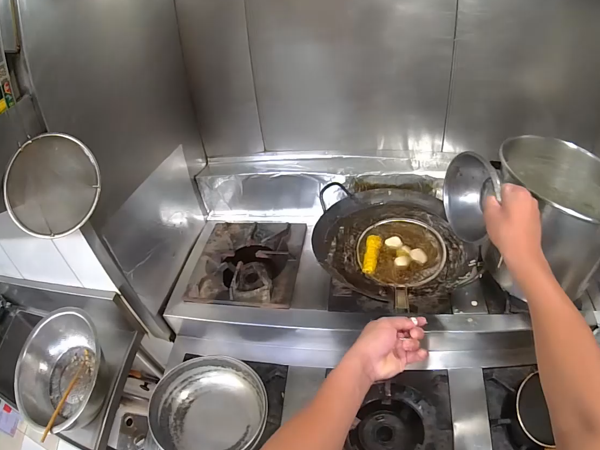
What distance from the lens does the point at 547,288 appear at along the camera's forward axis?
29.5 cm

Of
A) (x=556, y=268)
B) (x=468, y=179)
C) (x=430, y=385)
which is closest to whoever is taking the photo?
(x=468, y=179)

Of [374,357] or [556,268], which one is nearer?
[374,357]

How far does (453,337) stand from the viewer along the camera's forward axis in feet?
2.413

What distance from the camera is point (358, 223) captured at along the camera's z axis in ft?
2.828

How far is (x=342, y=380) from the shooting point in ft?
1.289

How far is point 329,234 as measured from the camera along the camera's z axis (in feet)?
2.776

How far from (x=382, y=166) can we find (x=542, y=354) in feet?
2.466

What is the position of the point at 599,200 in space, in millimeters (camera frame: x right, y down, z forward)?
(710, -82, 560)

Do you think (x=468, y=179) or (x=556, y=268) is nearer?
(x=468, y=179)

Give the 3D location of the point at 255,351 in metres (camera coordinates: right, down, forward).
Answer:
(-0.125, 0.329, 0.837)

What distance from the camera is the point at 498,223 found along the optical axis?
385 mm

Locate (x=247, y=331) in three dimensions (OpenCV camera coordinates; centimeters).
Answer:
(-15.0, 28.4, 86.9)

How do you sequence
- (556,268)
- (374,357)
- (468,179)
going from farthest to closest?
(556,268) → (468,179) → (374,357)

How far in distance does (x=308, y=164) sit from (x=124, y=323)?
73.3 cm

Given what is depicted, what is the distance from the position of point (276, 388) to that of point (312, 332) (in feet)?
0.615

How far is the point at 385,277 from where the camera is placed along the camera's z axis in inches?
28.71

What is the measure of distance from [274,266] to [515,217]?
0.687 metres

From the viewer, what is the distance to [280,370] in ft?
2.542

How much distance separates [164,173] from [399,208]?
0.659 m

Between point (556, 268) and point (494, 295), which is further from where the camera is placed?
point (494, 295)

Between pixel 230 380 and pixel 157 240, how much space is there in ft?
1.370

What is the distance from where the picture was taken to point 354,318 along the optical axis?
30.18 inches
